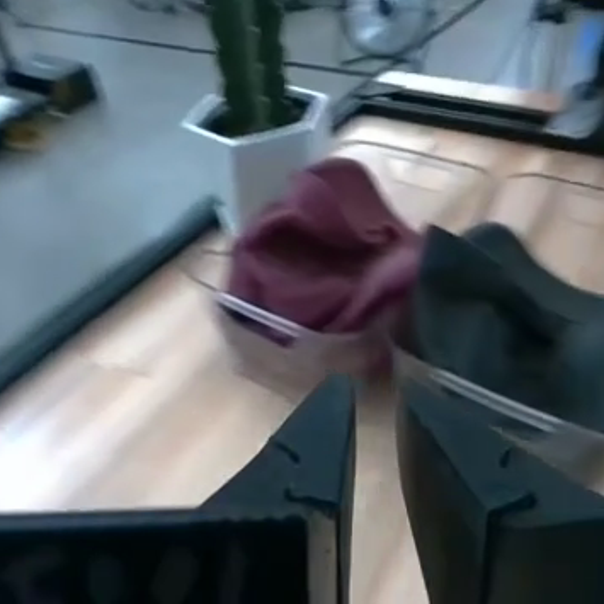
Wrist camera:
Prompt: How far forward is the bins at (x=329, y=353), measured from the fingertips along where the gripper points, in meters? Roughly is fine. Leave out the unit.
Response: 0.26

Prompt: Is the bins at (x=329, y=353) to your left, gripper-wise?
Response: yes

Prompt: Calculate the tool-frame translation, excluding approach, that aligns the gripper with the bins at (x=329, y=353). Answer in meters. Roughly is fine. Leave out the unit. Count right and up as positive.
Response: -0.01, -0.11

